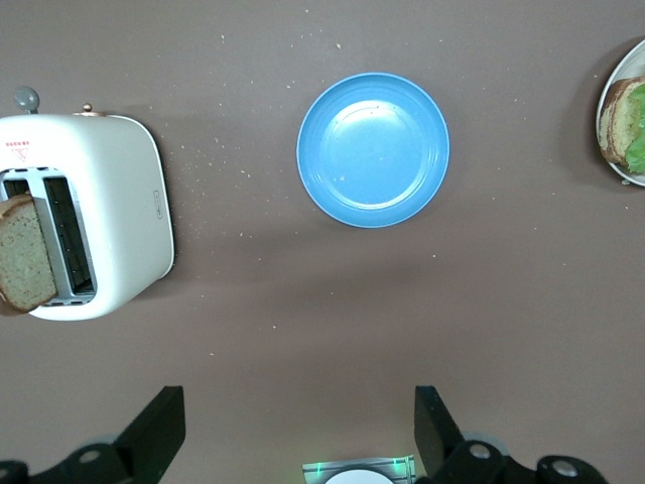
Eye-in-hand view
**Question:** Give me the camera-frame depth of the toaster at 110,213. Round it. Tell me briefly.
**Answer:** Depth: 41 centimetres.

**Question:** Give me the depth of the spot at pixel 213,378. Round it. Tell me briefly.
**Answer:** Depth: 64 centimetres.

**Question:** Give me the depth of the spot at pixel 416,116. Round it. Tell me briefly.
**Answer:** Depth: 51 centimetres.

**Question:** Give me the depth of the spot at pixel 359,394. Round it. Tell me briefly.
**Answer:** Depth: 64 centimetres.

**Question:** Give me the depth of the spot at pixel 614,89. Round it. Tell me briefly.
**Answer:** Depth: 48 centimetres.

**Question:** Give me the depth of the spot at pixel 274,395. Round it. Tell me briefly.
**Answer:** Depth: 65 centimetres.

